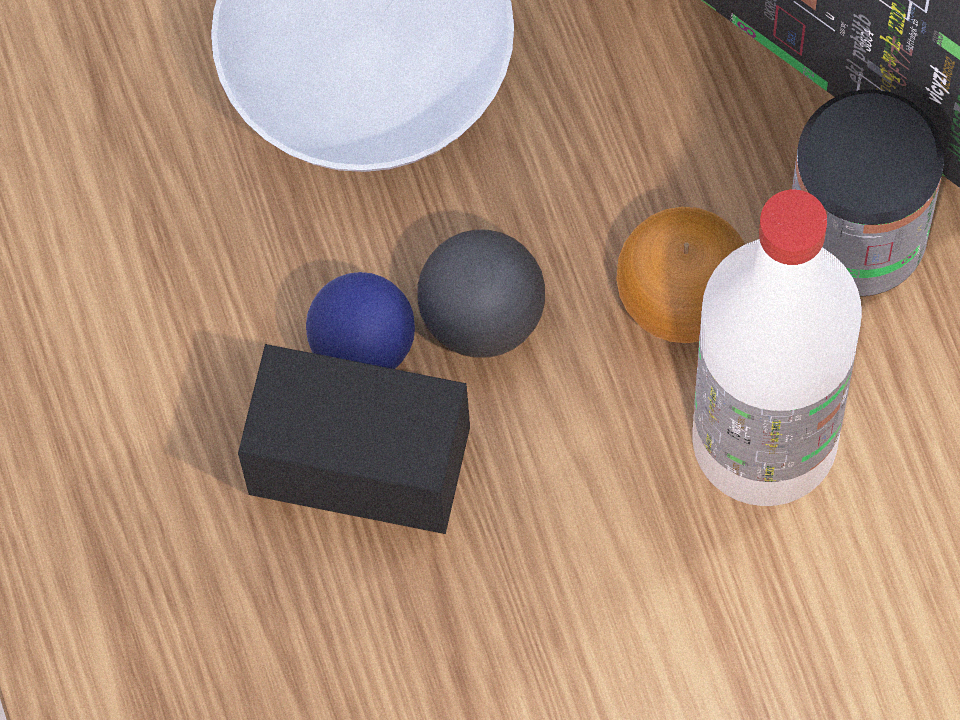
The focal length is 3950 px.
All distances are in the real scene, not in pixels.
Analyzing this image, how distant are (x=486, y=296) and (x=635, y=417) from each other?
109mm

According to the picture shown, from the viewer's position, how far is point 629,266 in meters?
2.033

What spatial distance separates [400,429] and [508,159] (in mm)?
197

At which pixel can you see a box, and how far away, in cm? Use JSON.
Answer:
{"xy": [355, 438], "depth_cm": 198.7}

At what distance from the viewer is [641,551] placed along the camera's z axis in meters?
2.036

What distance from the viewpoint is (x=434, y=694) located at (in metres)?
2.013

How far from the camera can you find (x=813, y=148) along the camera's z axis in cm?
199.1

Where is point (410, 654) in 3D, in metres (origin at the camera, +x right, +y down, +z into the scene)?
(-0.036, 0.151, 2.020)

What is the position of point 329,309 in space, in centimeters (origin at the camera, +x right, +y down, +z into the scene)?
(-7.7, -2.6, 202.9)

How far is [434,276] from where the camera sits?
6.658 feet

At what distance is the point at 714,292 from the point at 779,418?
8.0 cm

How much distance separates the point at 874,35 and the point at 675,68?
14.7 cm

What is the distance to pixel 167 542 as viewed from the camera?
204.4 centimetres

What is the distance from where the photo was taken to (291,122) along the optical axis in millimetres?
2109

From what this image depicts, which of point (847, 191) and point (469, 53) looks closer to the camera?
point (847, 191)

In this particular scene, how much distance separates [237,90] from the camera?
2.090 metres
